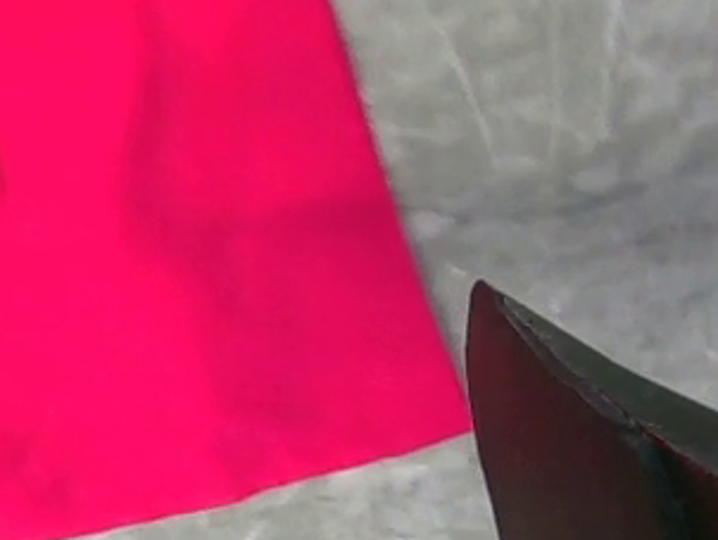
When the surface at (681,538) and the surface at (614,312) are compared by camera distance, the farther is the surface at (614,312).
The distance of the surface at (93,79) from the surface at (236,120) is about 0.03 m.
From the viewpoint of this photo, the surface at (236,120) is 0.21 m away.
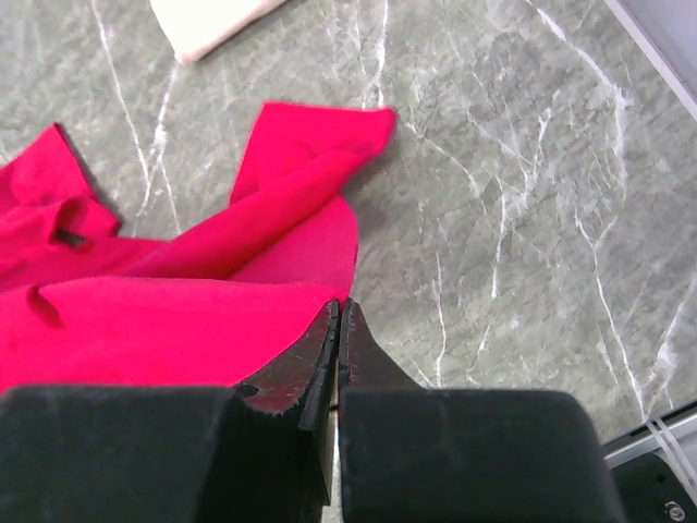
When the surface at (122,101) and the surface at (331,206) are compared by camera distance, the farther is the surface at (122,101).
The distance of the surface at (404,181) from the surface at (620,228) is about 0.17 m.
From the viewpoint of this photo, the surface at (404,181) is 0.36 m away.
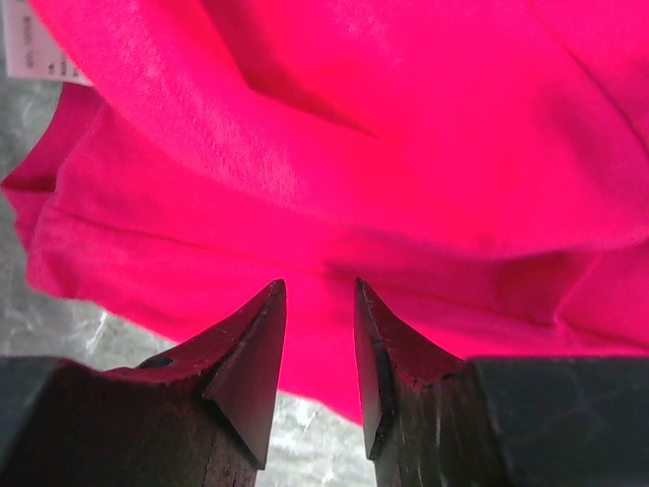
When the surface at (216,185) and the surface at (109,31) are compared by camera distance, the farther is the surface at (216,185).
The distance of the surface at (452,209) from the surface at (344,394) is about 0.10 m.
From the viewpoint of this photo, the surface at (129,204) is 0.18 m away.
